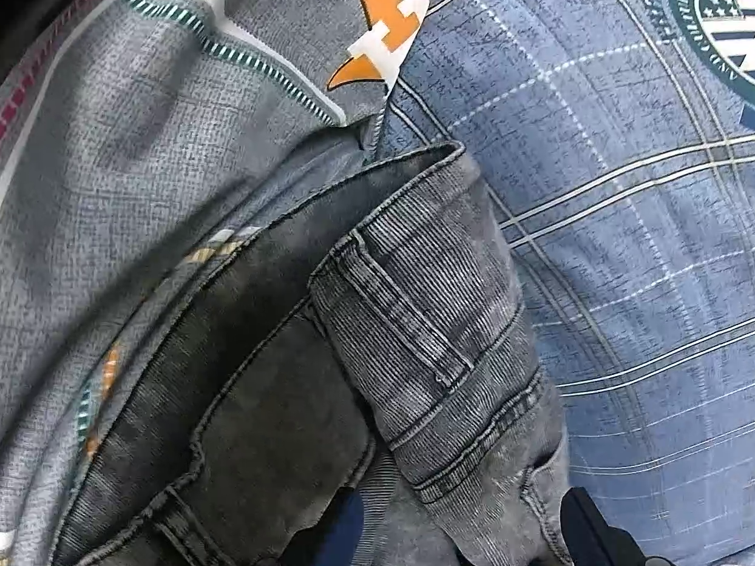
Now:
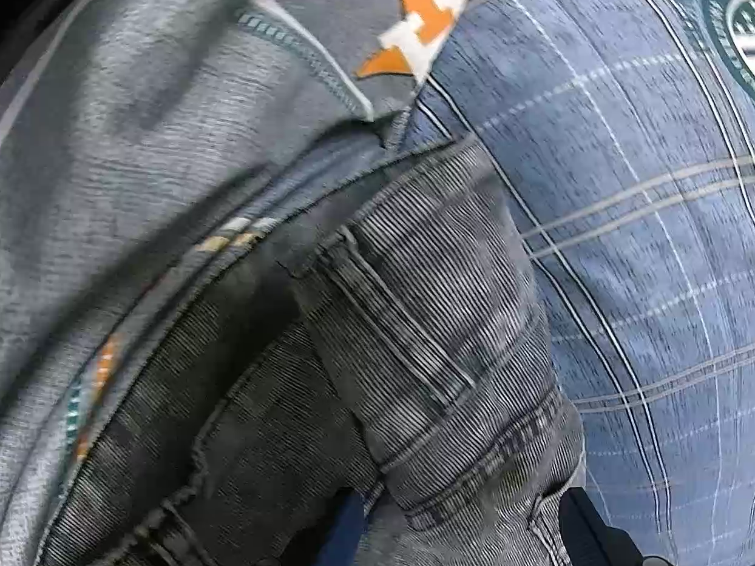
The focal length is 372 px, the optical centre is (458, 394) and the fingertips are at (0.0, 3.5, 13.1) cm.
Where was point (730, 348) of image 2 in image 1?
[712, 329]
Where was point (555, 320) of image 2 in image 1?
[533, 307]
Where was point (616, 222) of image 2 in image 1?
[587, 211]
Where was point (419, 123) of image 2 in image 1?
[392, 125]
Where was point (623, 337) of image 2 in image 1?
[601, 321]
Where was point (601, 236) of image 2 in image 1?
[573, 225]
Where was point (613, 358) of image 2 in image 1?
[593, 342]
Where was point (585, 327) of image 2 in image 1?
[564, 313]
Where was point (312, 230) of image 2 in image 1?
[299, 234]
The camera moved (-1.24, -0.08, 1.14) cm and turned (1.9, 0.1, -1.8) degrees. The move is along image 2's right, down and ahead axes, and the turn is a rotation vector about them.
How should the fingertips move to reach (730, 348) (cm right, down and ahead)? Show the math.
Same point in image 1: (712, 329)
Lens distortion: too large to triangulate
Depth by eye ~ 25.0 cm
Right of the camera ~ 22.9 cm
Down from the camera ~ -3.9 cm
From the fingertips = (right, down, depth) - fingertips = (22.9, -3.9, 25.0) - (0.0, 3.5, 13.1) = (22.9, -7.4, 11.9) cm
If I closed now, would that point be between the fingertips? no
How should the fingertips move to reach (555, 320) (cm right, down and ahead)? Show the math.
Same point in image 1: (533, 307)
Lens distortion: small
With the camera's turn undone = (533, 307) rotated by (-1.9, -0.1, 1.8) degrees = (534, 322)
Shift in x = 534 - 555 = -21 px
Pixels from centre = 534 - 458 = 76 px
Depth = (focal length * move right - pixels from centre * move ahead) / shift = (372 * (-1.24) - 76 * 1.14) / (-21) = (-461.28 - 86.64) / (-21) = -547.92 / (-21) = 26.1 cm
Right of the camera ~ 7.0 cm
Down from the camera ~ -5.4 cm
From the fingertips = (right, down, depth) - fingertips = (7.0, -5.4, 26.1) - (0.0, 3.5, 13.1) = (7.0, -8.9, 13.0) cm
If I closed now, would that point be between the fingertips? no
